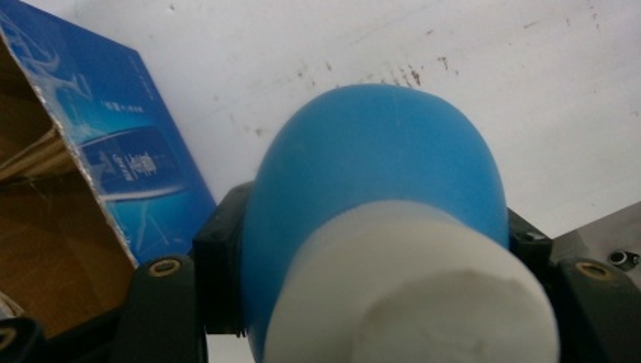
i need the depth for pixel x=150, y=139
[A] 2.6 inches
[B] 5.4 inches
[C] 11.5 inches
C
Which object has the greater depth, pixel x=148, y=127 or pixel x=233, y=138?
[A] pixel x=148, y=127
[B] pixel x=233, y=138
B
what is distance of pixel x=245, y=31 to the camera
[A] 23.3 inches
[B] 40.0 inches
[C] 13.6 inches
C
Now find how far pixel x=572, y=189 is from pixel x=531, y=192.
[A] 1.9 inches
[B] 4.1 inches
A
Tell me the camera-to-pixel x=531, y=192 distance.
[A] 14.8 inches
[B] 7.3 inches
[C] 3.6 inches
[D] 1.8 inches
A
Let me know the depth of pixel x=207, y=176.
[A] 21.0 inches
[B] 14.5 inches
B
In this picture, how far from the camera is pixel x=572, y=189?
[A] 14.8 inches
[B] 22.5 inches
A
